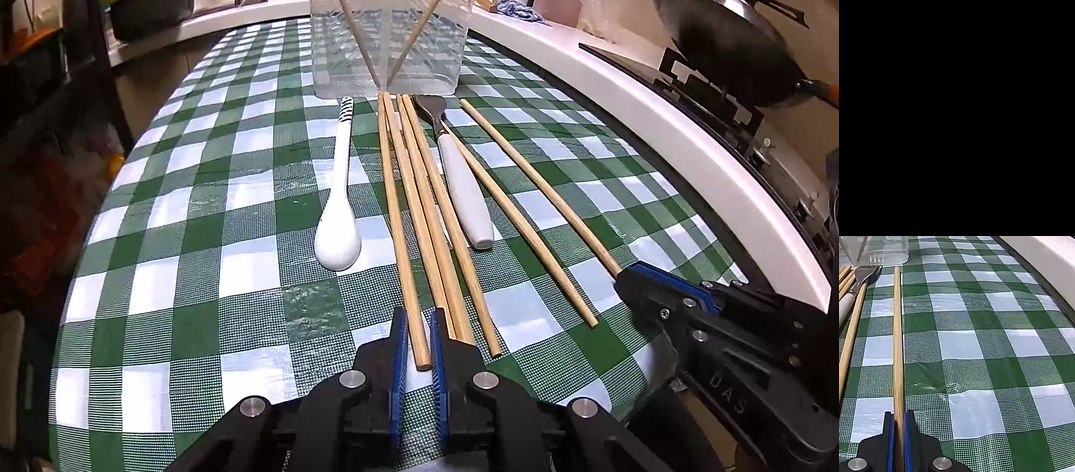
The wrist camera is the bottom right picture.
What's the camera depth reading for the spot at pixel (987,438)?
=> Somewhere near 4.9in.
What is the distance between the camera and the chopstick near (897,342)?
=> It's 6.8in away.
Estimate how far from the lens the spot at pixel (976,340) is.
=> Maybe 7.2in.
